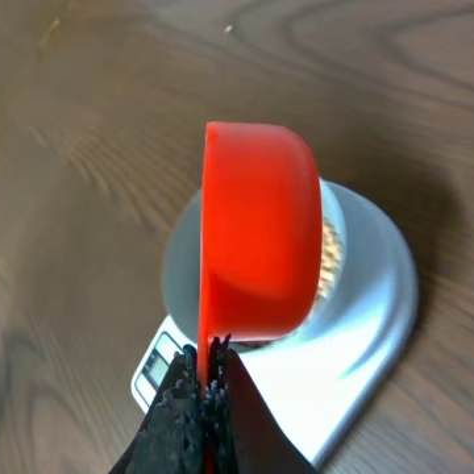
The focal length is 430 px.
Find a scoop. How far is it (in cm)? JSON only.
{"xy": [260, 208], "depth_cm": 9.8}
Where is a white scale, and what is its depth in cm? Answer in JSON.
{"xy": [319, 370], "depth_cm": 24.2}
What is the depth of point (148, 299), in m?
0.401
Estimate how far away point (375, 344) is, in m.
0.233
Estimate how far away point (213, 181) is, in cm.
10.0
